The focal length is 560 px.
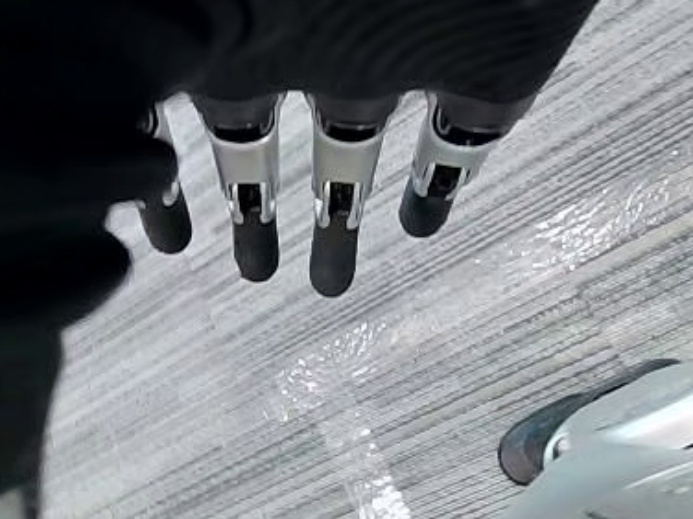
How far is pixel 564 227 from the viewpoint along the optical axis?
545mm

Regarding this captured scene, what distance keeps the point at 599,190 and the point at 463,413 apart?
244 millimetres

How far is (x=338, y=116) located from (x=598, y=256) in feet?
1.56

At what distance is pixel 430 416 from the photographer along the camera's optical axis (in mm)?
560

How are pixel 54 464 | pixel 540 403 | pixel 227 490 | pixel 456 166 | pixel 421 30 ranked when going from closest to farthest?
pixel 421 30
pixel 456 166
pixel 540 403
pixel 227 490
pixel 54 464

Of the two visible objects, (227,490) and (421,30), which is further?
(227,490)

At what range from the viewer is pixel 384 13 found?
0.07m

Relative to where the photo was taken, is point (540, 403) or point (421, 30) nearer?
point (421, 30)

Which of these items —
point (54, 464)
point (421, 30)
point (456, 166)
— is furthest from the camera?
point (54, 464)

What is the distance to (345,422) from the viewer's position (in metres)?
0.59

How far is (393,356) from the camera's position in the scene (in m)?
0.58

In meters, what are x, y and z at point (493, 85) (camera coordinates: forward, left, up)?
(0.084, -0.021, 0.025)

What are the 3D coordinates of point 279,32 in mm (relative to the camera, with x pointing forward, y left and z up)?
(63, 8, 25)

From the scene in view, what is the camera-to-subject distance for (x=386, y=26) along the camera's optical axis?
0.07 metres

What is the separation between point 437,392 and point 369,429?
8.3 cm

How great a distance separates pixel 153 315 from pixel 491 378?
16.44 inches

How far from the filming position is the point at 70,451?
0.72 meters

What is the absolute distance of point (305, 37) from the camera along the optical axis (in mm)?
66

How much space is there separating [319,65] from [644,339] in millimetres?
521

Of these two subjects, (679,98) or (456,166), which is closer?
(456,166)

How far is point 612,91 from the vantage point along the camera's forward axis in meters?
0.55

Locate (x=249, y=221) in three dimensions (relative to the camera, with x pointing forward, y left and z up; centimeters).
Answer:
(15.9, 2.8, 1.1)

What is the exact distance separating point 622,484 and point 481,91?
13.9cm
